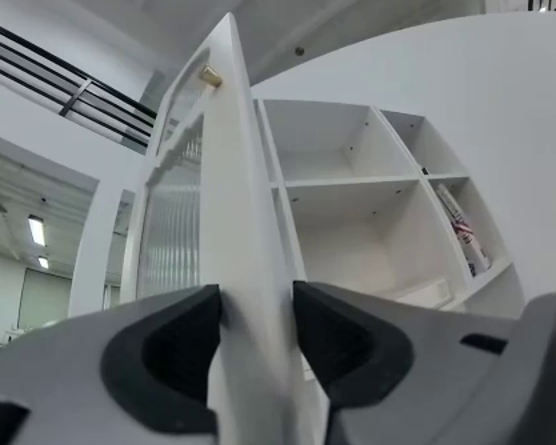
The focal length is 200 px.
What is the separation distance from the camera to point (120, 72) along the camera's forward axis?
185.4 cm

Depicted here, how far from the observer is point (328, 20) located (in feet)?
9.145

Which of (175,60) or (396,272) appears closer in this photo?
(396,272)

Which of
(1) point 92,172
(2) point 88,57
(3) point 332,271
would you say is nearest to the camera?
(3) point 332,271

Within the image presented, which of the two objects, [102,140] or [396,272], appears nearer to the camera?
[396,272]

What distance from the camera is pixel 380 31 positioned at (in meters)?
3.018

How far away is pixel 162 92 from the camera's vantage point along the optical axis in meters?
2.805

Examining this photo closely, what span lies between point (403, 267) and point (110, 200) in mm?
1896

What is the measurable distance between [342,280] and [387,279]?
0.521 ft

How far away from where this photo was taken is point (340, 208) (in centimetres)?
55.1

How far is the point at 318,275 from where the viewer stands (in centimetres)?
59.0

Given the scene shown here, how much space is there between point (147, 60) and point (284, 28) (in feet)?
8.796

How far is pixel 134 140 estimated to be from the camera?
6.020 feet

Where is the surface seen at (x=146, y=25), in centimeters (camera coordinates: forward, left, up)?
(189.3, 210.1, 313.5)

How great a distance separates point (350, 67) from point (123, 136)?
2.380 m

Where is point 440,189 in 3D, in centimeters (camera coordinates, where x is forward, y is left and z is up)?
(49.4, -46.3, 7.5)

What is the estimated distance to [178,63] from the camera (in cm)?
255.2

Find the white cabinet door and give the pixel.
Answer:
(234, 195)
